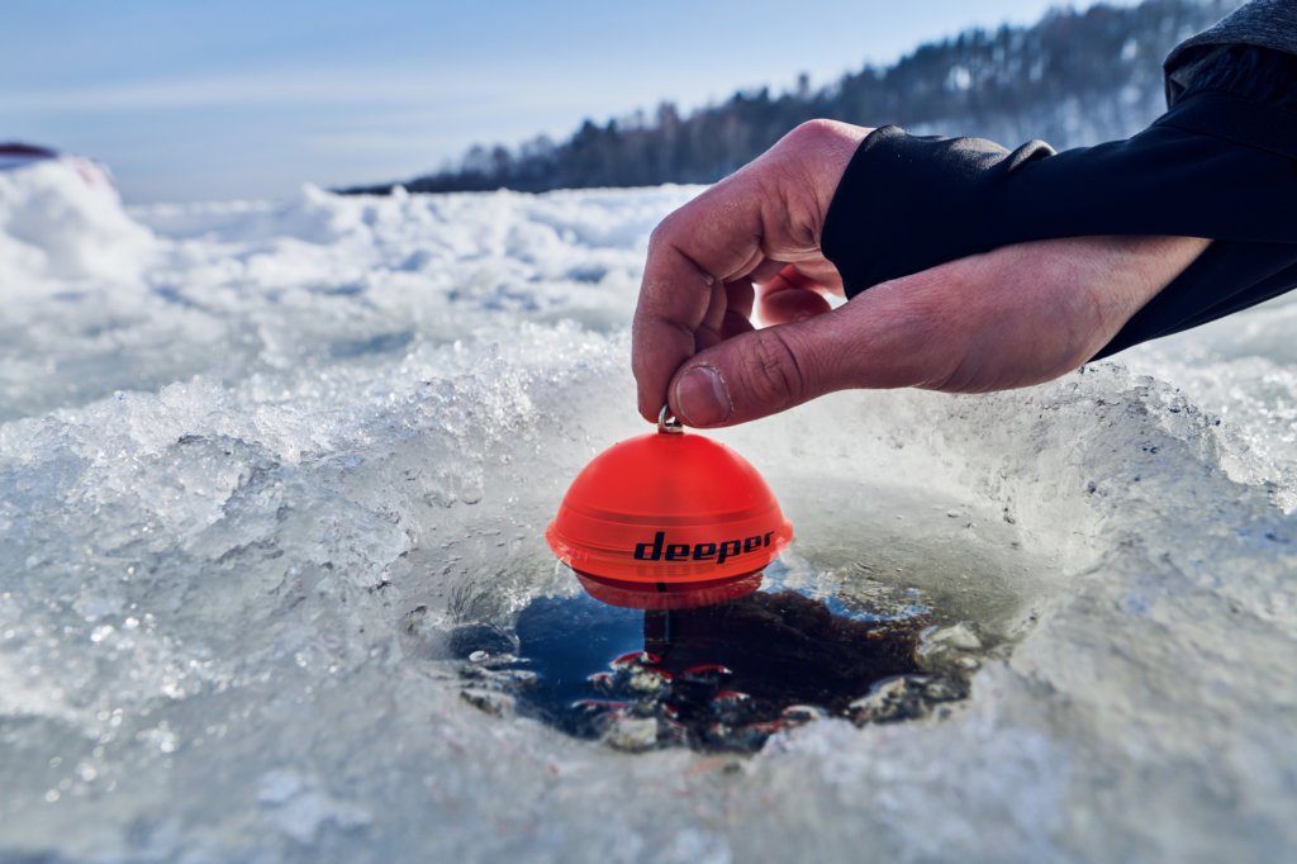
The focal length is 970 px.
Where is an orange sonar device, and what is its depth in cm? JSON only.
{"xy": [669, 521], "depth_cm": 25.9}
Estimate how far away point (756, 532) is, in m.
0.265
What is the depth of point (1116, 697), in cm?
18.7
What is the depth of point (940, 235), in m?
0.244
